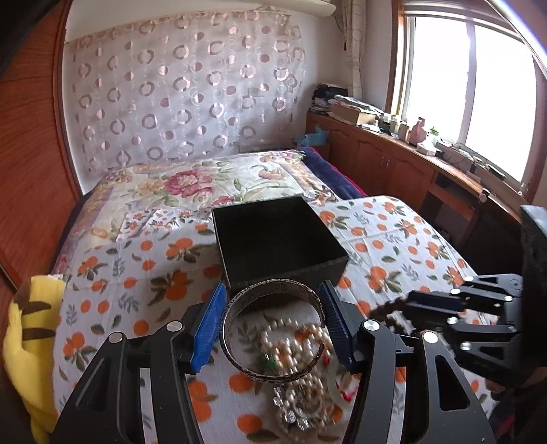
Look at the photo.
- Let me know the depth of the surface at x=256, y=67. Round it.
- 59 in
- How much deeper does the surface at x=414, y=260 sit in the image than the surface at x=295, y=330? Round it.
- 3 in
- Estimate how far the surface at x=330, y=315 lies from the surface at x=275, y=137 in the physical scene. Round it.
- 86 in
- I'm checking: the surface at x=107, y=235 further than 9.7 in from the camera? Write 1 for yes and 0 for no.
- 1
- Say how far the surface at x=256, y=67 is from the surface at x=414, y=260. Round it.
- 80 in
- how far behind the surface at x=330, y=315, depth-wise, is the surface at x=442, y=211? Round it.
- 46 in
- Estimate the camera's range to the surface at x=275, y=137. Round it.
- 79 in
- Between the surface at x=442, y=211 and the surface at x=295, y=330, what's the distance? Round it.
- 68 in
